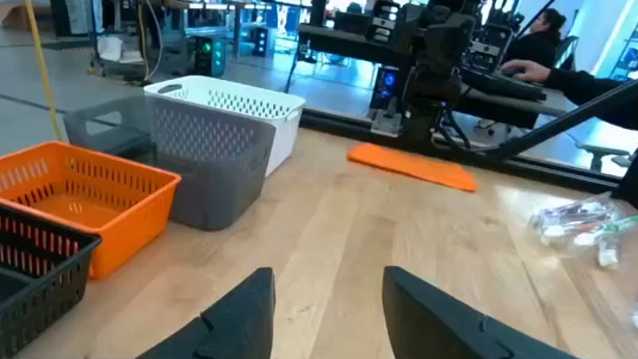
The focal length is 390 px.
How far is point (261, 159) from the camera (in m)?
0.426
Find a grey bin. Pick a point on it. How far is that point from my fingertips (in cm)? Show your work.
Where the fingertips would meet: pixel (326, 280), depth ≈ 11.0 cm
Grey bin: pixel (209, 144), depth ≈ 49.2 cm
Ahead = object depth − fingertip depth = 49.2 − 11.0 = 38.2 cm
Right of the fingertips ≈ -11.4 cm
Down from the fingertips ≈ -10.5 cm
Total distance = √(ahead² + right² + down²) = √(38.2² + (-11.4)² + (-10.5)²) = 41.2 cm
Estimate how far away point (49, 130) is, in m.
2.733
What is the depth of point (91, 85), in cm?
385.5
